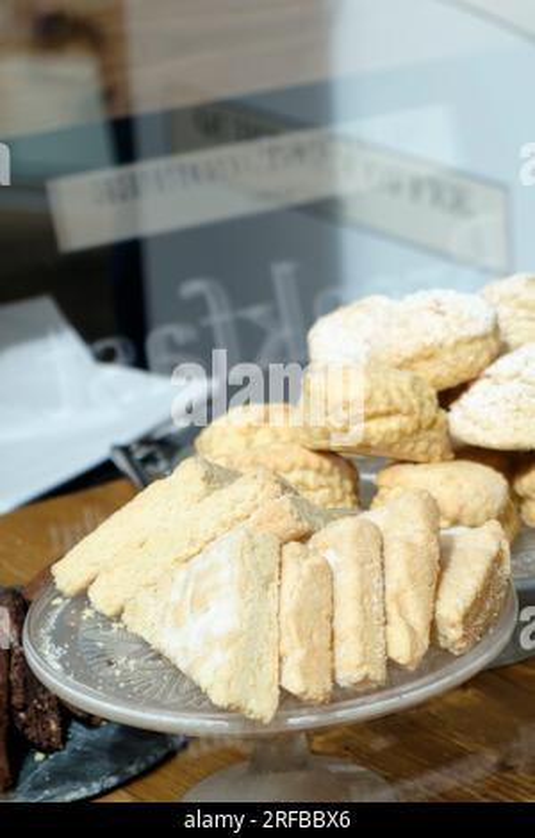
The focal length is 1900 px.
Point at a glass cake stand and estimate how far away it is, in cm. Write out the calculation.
Location: (184, 708)
Opposite edges: (31, 665), (487, 665)
Size in the image = 487 − 31 = 456 px
Actual size ≈ 27.5 cm
Distance from the camera = focal length × actual size ÷ size in the image = 1900 × 27.5 ÷ 456 = 114.6 cm
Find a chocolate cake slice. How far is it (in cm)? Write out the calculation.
Location: (34, 706)
Opposite edges: (11, 649), (50, 751)
Size in the image = √((50 − 11)² + (751 − 649)²) = 109 px
Actual size ≈ 7.3 cm
Distance from the camera = focal length × actual size ÷ size in the image = 1900 × 7.3 ÷ 109 = 127.2 cm
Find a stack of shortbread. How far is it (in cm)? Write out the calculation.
Location: (286, 585)
Opposite edges: (54, 567), (503, 596)
Size in the image = √((503 − 54)² + (596 − 567)²) = 450 px
Actual size ≈ 26.7 cm
Distance from the camera = focal length × actual size ÷ size in the image = 1900 × 26.7 ÷ 450 = 112.7 cm
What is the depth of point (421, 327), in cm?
142.9
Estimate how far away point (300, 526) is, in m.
1.149
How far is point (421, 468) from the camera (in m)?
1.380
